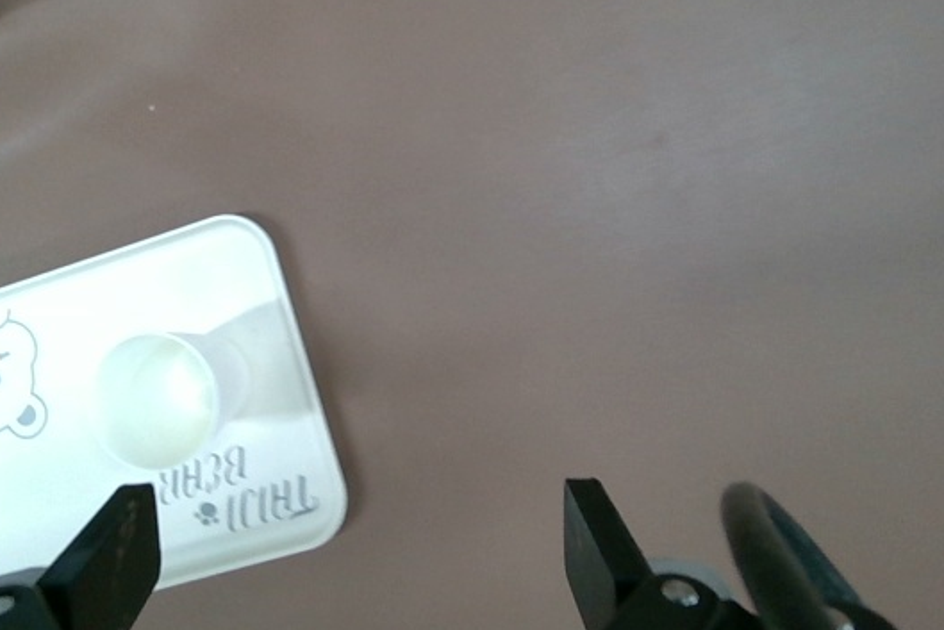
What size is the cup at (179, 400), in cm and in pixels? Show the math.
True size ≈ 9.0 cm
Opposite edges: (95, 400), (243, 400)
Apparent size = 243 − 95 = 148 px
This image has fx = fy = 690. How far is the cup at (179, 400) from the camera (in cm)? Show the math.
Distance from the camera = focal length × true size / apparent size = 690 × 9.0 / 148 = 42.0 cm
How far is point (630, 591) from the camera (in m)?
0.11
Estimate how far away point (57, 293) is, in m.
0.47
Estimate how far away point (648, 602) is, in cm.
10.2
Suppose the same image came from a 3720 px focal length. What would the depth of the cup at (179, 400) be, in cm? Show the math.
Distance from the camera = focal length × true size / apparent size = 3720 × 9.0 / 148 = 226.2 cm
